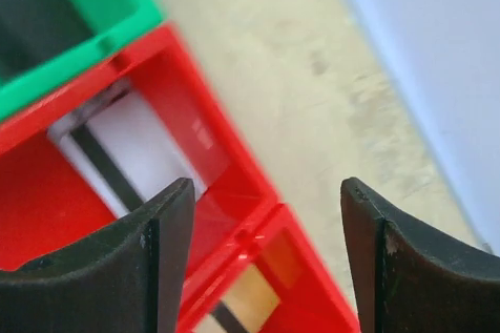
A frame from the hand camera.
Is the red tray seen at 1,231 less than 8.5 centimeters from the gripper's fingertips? no
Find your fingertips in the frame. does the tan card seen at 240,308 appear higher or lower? lower
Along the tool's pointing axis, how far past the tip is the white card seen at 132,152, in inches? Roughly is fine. 3 inches
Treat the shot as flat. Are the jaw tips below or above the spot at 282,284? above
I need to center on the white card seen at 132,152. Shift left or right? left
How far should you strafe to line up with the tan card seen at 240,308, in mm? 22 millimeters left
